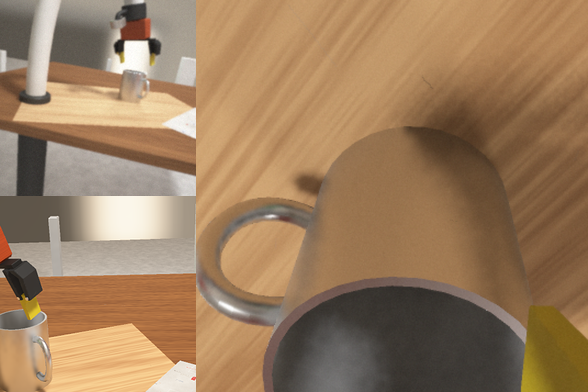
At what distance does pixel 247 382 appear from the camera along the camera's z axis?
332 mm

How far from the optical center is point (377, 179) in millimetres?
213

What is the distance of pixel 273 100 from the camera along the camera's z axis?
250 millimetres

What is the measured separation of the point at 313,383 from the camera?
213 mm

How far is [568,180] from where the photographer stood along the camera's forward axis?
0.856 feet

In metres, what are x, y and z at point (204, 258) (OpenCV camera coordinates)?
(-0.064, 0.021, 0.199)

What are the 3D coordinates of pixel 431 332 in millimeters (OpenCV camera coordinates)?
(17, 59, 261)

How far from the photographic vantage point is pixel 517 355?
8.29 inches

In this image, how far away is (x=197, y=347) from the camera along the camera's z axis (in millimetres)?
321

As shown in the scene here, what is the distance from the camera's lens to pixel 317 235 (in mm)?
200

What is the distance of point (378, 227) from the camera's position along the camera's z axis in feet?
0.601

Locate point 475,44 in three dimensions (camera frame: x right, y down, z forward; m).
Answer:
(0.032, -0.059, 0.235)
